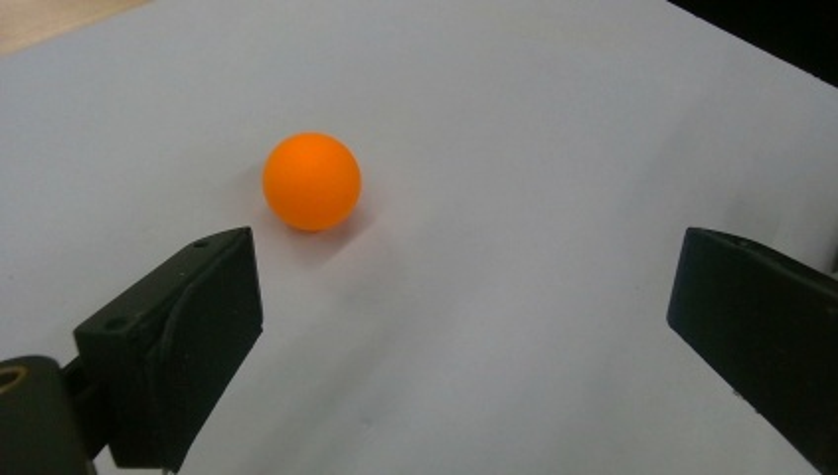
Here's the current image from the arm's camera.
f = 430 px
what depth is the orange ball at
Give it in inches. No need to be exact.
7 inches

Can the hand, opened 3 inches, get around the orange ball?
yep

